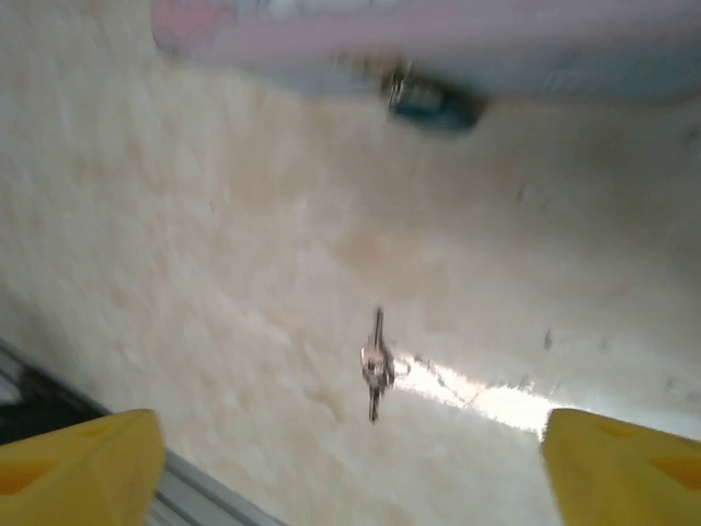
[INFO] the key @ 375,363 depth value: 201mm
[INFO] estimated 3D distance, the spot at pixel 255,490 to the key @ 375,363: 125mm
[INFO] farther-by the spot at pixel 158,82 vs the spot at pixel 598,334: 128mm
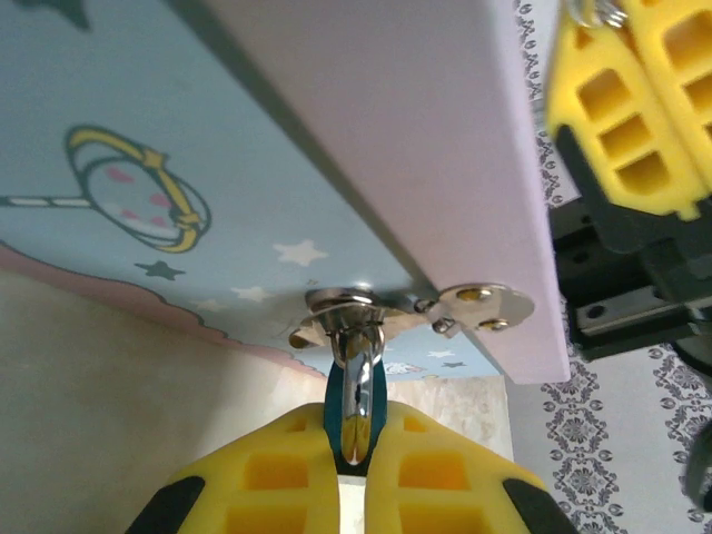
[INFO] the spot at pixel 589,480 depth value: 533mm
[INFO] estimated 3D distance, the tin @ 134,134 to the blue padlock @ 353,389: 50mm
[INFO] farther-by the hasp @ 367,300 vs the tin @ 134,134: 35mm
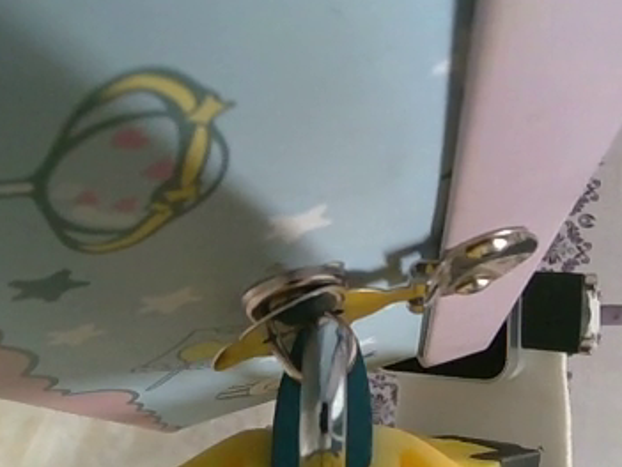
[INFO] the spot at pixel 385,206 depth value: 75mm
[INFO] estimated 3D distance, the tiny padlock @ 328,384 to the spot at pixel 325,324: 8mm
